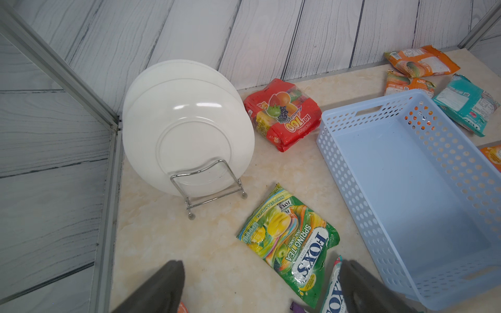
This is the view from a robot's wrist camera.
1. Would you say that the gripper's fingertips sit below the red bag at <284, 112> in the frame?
yes
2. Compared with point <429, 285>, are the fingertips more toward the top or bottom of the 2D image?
top
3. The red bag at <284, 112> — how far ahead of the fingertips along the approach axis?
13.9in
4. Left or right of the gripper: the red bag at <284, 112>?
right
